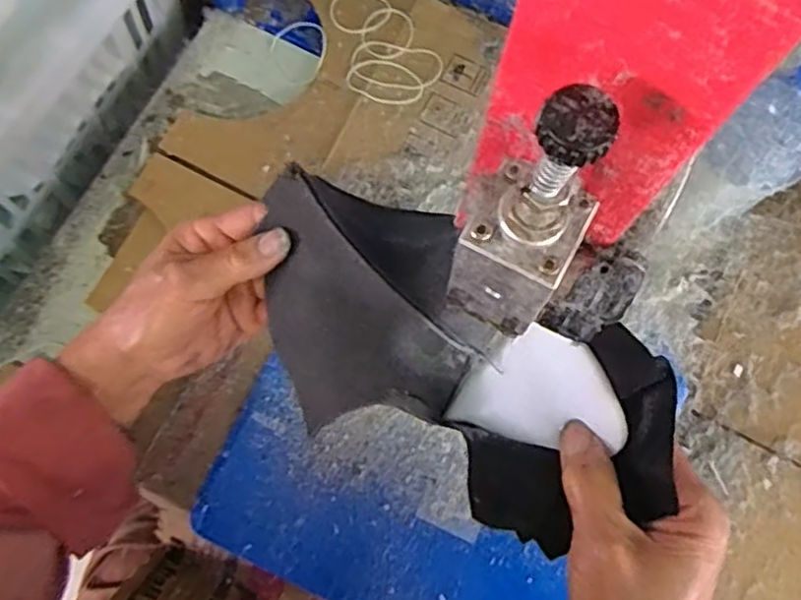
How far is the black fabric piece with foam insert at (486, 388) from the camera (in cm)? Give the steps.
Opposite edges: (265, 288), (675, 483)
True size ≈ 22.9 cm
Apparent size = √((675 − 265)² + (483 − 288)²) = 454 px
Focal length ≈ 670 px
Distance from the camera = focal length × true size ÷ apparent size = 670 × 22.9 ÷ 454 = 33.8 cm
